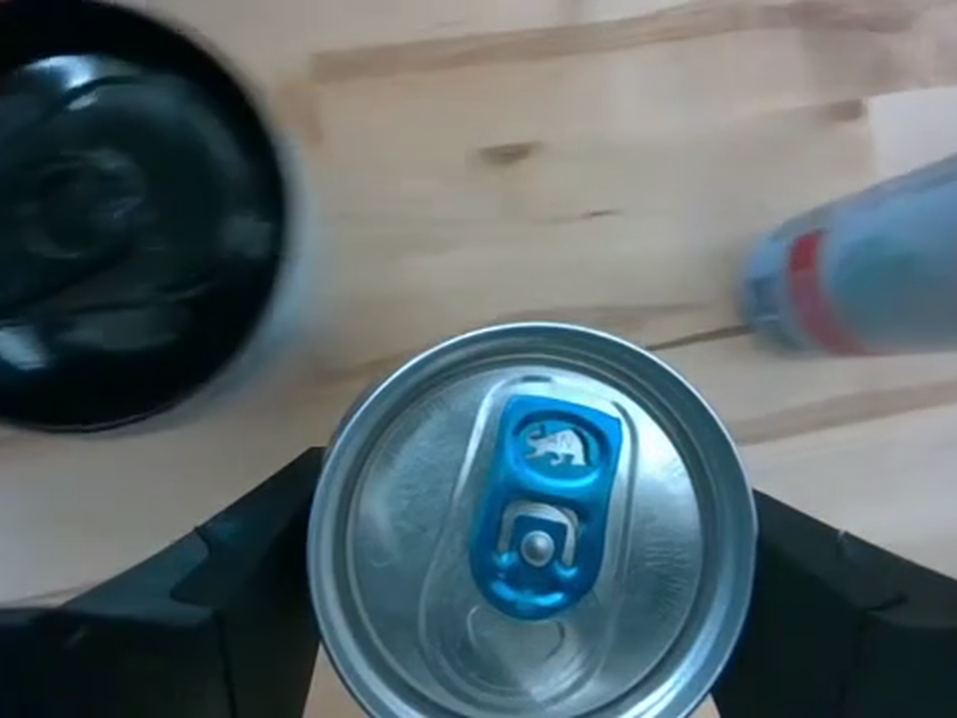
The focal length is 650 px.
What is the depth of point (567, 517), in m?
0.072
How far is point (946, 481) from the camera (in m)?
0.267
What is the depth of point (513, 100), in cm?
24.9
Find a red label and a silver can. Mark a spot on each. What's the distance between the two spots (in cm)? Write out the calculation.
Red label: at (816, 316), depth ≈ 21.6 cm
Silver can: at (533, 527), depth ≈ 7.1 cm
Difference across the image ≈ 12.2 cm
Depth difference = 21.6 - 7.1 = 14.5 cm
Total distance = √(difference across the image² + depth difference²) = √(12.2² + 14.5²) = 18.9 cm
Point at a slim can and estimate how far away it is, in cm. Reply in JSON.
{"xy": [922, 268], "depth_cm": 17.0}
